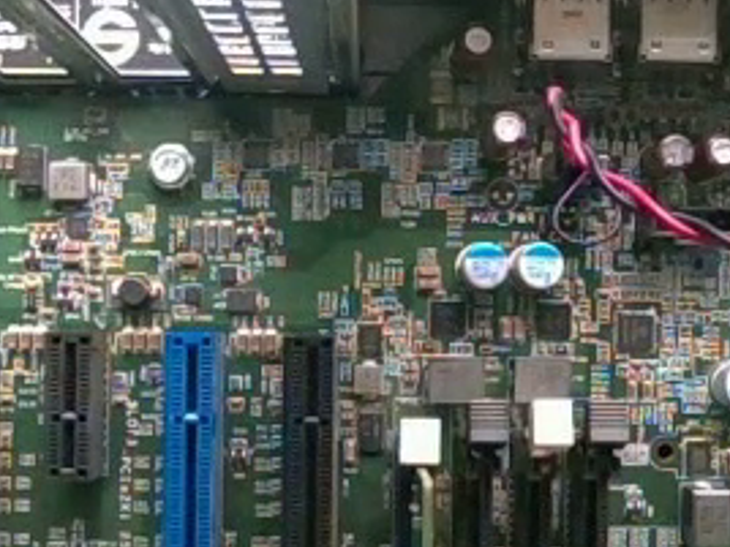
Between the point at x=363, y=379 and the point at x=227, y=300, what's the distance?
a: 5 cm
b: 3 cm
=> b
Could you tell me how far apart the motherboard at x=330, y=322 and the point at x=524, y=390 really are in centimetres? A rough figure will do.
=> 4 cm
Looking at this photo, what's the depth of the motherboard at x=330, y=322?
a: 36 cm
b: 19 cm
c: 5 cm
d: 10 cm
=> b
